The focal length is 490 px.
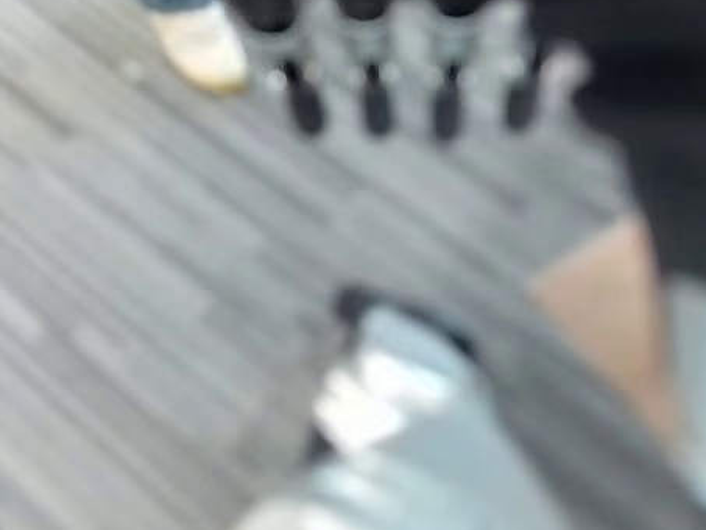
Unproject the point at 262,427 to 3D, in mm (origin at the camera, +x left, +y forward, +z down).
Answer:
(101, 567, 186)

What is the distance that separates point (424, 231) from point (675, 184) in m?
0.53

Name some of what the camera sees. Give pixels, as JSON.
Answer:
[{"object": "shoe", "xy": [201, 49]}]

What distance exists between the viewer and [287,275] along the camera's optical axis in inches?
24.89

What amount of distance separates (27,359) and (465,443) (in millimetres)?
559

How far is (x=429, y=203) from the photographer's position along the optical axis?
2.155 feet

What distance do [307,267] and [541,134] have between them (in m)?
0.38

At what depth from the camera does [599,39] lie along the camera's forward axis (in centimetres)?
7.7

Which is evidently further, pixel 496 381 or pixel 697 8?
pixel 496 381

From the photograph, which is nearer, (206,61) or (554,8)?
(554,8)

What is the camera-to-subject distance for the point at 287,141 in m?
0.70

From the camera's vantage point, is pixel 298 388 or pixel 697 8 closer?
pixel 697 8

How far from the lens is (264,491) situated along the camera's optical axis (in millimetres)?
541

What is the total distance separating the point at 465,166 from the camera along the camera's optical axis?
2.211 feet

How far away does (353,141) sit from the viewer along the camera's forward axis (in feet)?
2.29

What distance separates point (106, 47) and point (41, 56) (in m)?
0.09

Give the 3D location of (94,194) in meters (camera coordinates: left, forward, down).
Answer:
(0.329, 0.694, -0.089)

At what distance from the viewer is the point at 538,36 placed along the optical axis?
8.1 centimetres
